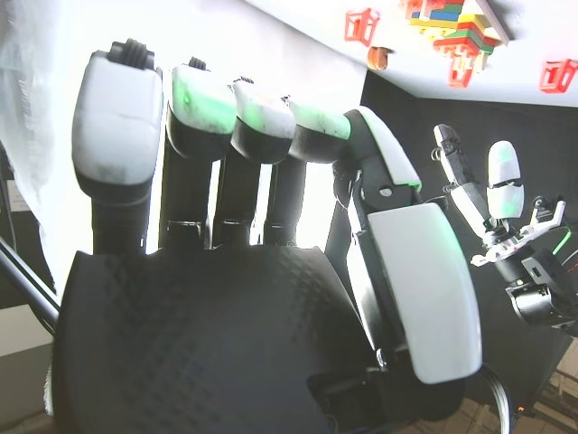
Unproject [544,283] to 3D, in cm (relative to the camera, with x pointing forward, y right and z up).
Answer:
(38.9, 35.7, -8.2)

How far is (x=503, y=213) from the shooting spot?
420mm

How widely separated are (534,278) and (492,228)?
89 mm

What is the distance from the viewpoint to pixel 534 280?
0.398 m

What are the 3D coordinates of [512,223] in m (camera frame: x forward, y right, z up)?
(0.424, 0.336, 0.002)

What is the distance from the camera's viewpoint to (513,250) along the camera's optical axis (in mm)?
409

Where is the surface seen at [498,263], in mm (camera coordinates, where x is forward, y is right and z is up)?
(420, 310, -58)

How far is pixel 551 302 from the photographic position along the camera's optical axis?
15.00 inches

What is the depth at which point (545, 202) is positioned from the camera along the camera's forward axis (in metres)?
0.434

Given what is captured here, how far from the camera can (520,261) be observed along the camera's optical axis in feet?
1.328

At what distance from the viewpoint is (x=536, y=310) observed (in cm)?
40.1

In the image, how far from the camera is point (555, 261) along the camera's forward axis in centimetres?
39.7

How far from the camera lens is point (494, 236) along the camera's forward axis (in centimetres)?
42.1
